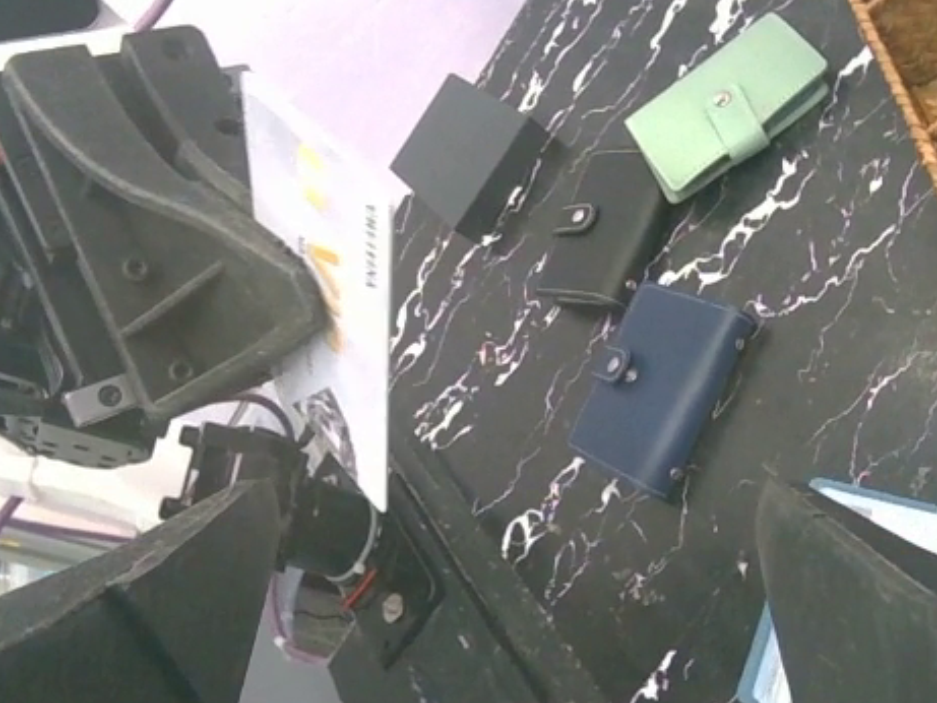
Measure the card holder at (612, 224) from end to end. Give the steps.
Actual span ~ 9.9 cm
Endpoints: (563, 303), (645, 163)
Span in the image = sqrt((645 - 563)**2 + (303 - 163)**2) = 162 px
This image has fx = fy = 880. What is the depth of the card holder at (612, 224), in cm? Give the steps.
Distance = focal length * actual span / span in the image = 880 * 9.9 / 162 = 53.8 cm
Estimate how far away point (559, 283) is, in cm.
55.4
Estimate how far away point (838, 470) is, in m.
0.391
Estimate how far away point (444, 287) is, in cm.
68.8
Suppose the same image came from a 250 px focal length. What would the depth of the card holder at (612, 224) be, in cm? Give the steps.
Distance = focal length * actual span / span in the image = 250 * 9.9 / 162 = 15.3 cm
